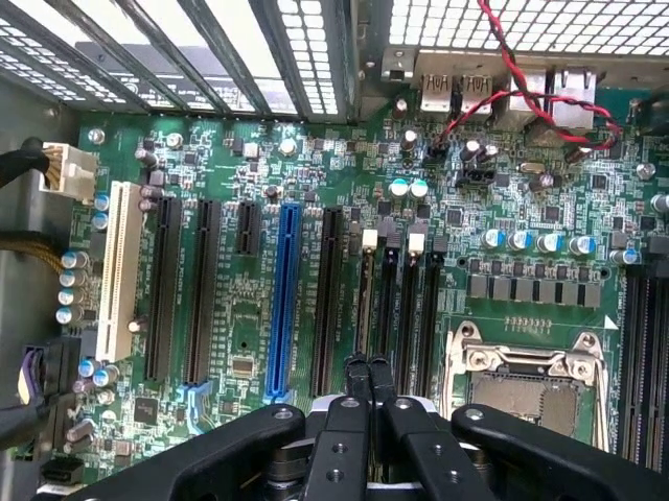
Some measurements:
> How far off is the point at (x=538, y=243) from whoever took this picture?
Approximately 7.6in.
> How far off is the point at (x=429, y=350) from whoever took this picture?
Approximately 7.5in.
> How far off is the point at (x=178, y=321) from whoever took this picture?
Approximately 8.0in.
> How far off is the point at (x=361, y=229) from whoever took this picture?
Approximately 7.9in.
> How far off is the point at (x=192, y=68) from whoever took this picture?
Approximately 6.1in.
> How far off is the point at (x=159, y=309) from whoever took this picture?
Approximately 7.7in.
